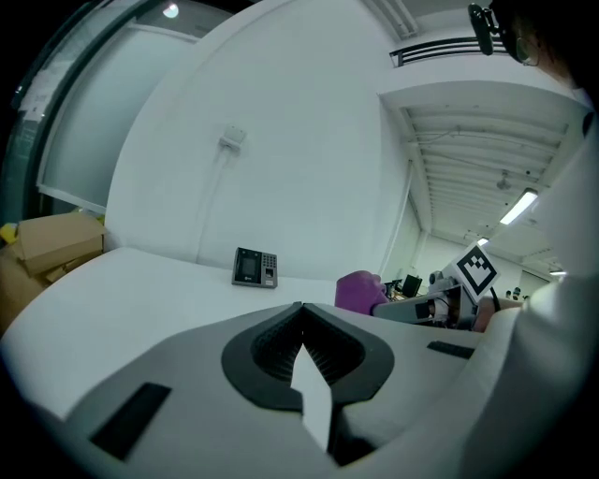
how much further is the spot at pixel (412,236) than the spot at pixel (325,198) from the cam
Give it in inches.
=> 99.5in
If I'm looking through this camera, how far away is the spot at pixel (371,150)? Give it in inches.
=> 38.4in
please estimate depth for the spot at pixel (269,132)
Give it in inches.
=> 20.5in
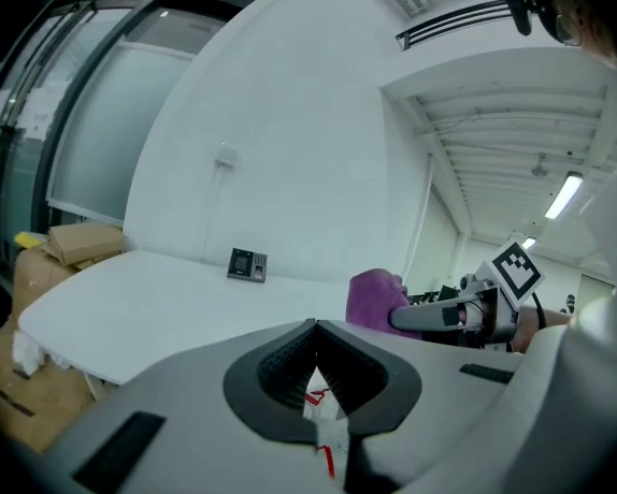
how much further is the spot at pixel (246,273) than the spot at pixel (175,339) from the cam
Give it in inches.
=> 15.3in
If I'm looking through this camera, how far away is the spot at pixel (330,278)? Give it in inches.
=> 44.9in
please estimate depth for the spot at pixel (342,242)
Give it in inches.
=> 44.3in
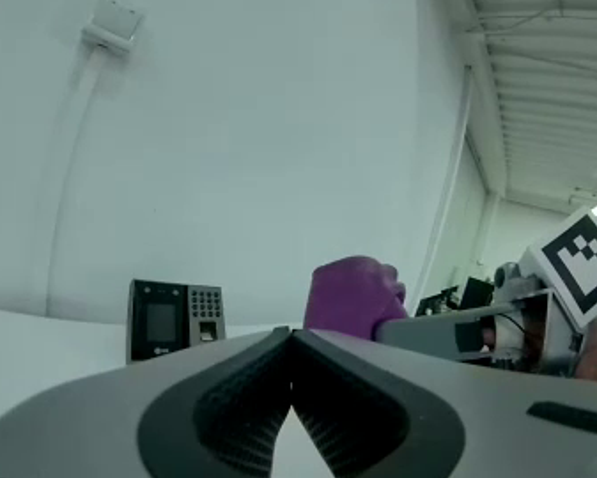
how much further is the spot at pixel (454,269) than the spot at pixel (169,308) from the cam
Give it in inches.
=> 133.7in
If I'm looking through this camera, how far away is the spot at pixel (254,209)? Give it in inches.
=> 25.1in
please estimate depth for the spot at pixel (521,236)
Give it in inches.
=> 169.7in
